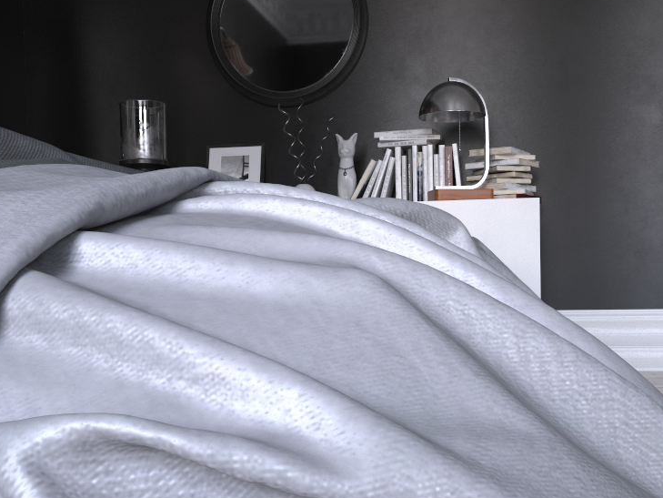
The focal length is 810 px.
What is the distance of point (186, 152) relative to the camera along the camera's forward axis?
471cm

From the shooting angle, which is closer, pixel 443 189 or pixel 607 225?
pixel 443 189

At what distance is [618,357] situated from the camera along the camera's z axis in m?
0.78

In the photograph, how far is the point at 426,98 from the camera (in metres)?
3.82

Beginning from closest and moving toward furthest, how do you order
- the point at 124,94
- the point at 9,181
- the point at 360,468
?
the point at 360,468 < the point at 9,181 < the point at 124,94

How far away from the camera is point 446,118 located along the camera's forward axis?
403 centimetres

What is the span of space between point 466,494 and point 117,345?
0.82 feet

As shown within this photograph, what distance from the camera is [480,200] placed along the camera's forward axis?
3.73 metres

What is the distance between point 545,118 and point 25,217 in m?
3.96

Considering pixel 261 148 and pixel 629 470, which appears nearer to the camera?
pixel 629 470

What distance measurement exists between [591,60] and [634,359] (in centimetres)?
159

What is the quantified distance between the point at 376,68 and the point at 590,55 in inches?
44.9

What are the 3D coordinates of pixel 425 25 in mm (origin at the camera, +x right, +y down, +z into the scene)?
(512, -1211, 4447)

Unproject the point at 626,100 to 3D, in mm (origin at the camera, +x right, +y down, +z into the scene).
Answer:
(1552, -780, 4231)

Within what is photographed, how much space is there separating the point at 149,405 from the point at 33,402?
0.27ft

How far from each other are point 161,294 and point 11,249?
0.37ft

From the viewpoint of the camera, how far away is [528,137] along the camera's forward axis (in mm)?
4328

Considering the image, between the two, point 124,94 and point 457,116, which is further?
point 124,94

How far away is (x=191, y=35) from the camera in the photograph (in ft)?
15.5

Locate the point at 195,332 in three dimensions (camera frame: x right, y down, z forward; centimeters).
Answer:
(-9, 6, 54)

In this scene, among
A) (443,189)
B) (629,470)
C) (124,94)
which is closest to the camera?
(629,470)

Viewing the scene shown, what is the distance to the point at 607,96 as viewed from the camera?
425cm

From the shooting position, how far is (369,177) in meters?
4.16
